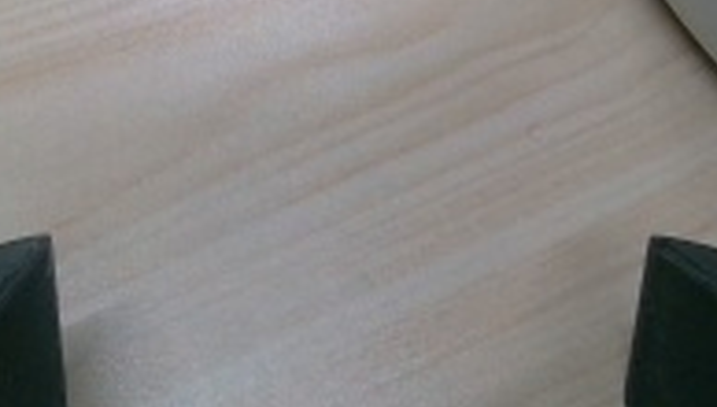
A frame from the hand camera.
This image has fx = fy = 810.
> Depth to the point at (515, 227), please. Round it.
14 centimeters
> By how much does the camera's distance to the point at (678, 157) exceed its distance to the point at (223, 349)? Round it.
3 centimeters
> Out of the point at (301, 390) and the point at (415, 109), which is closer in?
the point at (301, 390)
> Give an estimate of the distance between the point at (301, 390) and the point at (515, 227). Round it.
5 centimeters
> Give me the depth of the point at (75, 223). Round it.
14 centimeters
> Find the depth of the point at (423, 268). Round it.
14 centimeters
